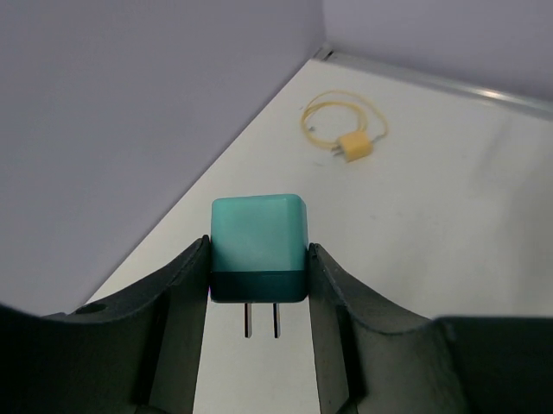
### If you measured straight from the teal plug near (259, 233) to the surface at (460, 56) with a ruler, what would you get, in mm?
Roughly 653 millimetres in a straight line.

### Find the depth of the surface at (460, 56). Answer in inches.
It's roughly 24.1 inches from the lens.

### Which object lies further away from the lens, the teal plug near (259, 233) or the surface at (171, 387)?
The teal plug near (259, 233) is farther.

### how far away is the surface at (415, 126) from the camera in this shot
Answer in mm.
573 millimetres.

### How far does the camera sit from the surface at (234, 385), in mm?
I'd say 413 millimetres.

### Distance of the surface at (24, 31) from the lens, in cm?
Depth: 31.4 centimetres.

